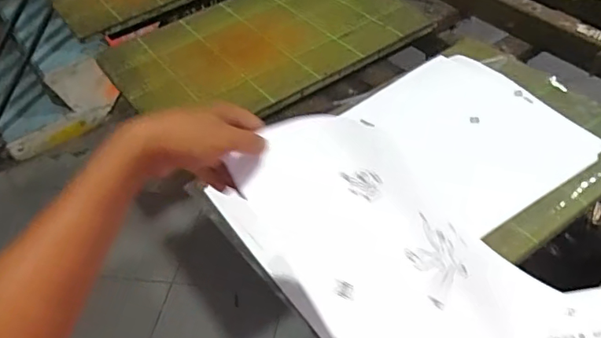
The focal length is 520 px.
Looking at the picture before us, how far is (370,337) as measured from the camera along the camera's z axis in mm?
428

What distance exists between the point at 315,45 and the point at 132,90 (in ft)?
1.164

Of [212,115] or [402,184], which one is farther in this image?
[402,184]

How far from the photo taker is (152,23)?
118.6 centimetres

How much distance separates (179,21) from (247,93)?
321mm

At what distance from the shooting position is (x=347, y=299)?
1.430 feet

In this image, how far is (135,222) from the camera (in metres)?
1.901

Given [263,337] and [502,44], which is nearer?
[502,44]

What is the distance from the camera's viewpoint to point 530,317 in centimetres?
55.5

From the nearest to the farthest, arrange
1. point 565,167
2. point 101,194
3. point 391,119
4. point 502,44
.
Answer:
point 101,194, point 565,167, point 391,119, point 502,44

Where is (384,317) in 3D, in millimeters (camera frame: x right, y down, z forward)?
(72, 127, 437)

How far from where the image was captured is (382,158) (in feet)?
1.918

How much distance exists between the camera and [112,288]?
1629 millimetres

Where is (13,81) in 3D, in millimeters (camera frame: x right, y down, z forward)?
(-1170, -354, 2229)

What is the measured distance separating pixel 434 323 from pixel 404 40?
2.332 ft

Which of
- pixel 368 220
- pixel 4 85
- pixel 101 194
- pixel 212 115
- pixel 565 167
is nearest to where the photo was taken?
pixel 101 194

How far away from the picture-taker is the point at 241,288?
5.483 ft

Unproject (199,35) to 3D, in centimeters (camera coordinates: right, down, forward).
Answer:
(-20.7, -27.3, 111.0)

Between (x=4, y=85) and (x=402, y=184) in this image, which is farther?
(x=4, y=85)

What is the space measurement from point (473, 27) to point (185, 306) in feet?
3.877

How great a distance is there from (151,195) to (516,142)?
1.397 metres

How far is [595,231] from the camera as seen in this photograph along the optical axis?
3.671 feet

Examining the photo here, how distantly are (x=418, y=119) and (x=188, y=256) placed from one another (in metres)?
1.174
